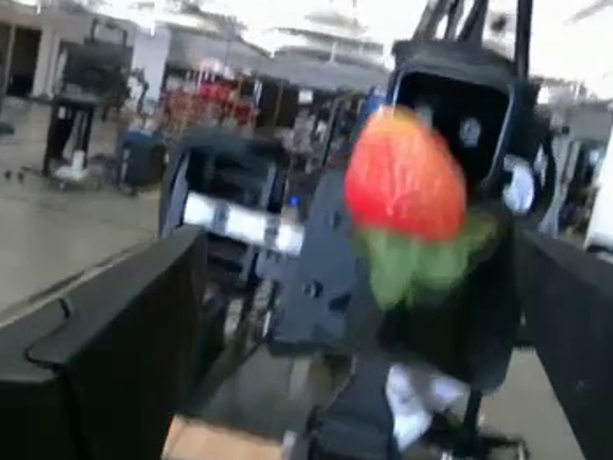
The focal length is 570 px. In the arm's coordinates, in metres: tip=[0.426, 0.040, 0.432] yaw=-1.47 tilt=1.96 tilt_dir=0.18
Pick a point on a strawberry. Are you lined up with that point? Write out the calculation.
Strawberry: at (406, 179)
Spot straight below the gripper: (365, 265)
Gap right in the picture ~ 0.004 m
Gap up in the picture ~ -0.008 m (measured parallel to the ground, though from here the point appears above the landing spot)
Picture right, in the arm's axes = (cos(yaw), sin(yaw)) = (cos(-1.47), sin(-1.47)) = (0.101, -0.995)
Picture up, in the arm's axes = (-sin(yaw), cos(yaw)) = (0.995, 0.101)
Move = gap right * picture right + gap up * picture up = 0.004 * (0.101, -0.995) + (-0.008) * (0.995, 0.101) = (-0.008, -0.005) m
Target = tip + move = (0.426, 0.040) + (-0.008, -0.005) = (0.418, 0.035) m
Distance to move = sqrt((-0.008)**2 + (-0.005)**2) = 0.009 m
Lined up (within 0.02 m)? 0.009 < 0.02, so yes
